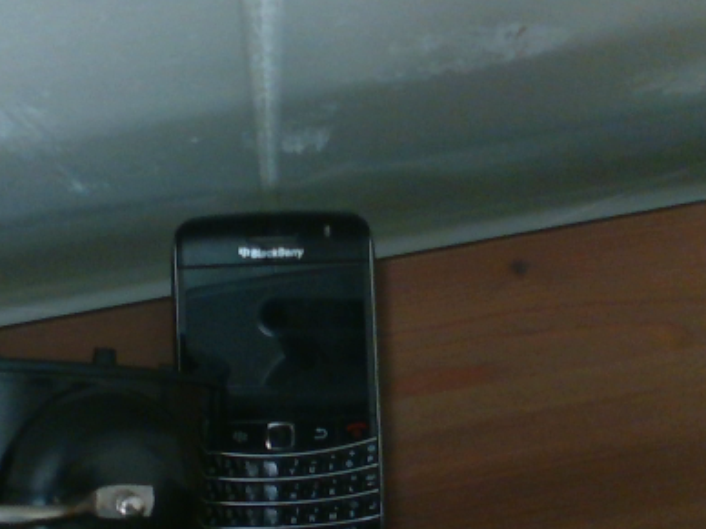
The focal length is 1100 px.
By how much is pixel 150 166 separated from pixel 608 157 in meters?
0.201

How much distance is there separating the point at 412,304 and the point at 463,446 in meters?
0.046

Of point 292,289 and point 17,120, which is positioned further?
point 292,289

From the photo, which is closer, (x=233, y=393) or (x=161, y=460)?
(x=161, y=460)

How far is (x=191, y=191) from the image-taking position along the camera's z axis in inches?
12.83

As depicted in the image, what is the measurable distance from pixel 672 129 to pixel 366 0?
0.765 ft

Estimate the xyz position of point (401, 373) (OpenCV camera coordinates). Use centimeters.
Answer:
(1.5, 3.3, 33.8)

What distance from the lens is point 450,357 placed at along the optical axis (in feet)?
1.113

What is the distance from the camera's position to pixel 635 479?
0.343 meters

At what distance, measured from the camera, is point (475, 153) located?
356 mm

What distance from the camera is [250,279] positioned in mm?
321

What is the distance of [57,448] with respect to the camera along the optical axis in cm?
21.5

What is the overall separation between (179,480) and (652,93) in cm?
17.2

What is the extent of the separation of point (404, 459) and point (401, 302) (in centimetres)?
4.7

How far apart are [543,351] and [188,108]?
161mm

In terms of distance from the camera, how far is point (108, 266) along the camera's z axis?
0.411m

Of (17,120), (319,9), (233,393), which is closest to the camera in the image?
(319,9)

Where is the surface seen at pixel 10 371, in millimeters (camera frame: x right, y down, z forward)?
(-73, 23, 232)

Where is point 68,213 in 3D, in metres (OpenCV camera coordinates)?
(-0.084, -0.015, 0.323)

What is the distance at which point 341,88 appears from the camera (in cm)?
23.2

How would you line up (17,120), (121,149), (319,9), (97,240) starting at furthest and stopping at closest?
1. (97,240)
2. (121,149)
3. (17,120)
4. (319,9)

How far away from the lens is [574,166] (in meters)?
0.423

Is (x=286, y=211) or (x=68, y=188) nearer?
(x=68, y=188)
